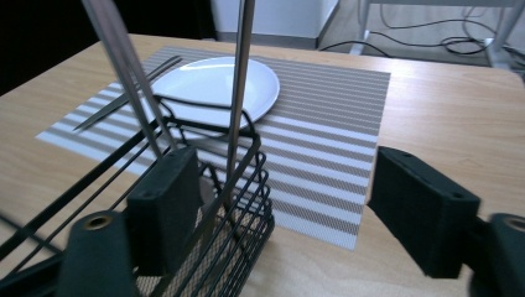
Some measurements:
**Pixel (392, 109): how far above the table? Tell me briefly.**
Pixel (392, 109) is 0.0 cm above the table.

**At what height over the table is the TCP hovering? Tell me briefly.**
The fingertips are 14.6 cm off the table.

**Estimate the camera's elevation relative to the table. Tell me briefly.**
The lens's height over the table is 23.3 cm.

